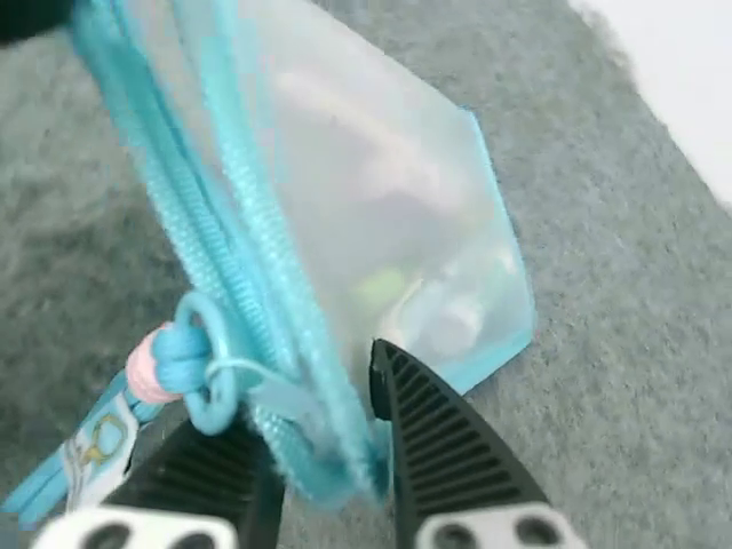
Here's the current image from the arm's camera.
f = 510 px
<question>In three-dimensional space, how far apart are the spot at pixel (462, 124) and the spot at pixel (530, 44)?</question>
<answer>~0.097 meters.</answer>
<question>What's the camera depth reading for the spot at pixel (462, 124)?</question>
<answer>~0.304 meters.</answer>
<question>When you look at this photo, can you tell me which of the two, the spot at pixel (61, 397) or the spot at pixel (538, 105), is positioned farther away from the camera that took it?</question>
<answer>The spot at pixel (538, 105).</answer>
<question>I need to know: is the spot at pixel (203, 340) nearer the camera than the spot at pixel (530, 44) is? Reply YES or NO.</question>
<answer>YES.</answer>
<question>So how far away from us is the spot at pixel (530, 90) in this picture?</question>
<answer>~0.338 meters.</answer>
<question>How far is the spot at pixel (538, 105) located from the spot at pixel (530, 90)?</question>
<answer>~0.011 meters.</answer>
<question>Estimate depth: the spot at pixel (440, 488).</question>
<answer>~0.084 meters.</answer>
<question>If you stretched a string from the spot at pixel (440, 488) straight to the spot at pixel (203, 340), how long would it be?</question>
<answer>~0.052 meters.</answer>
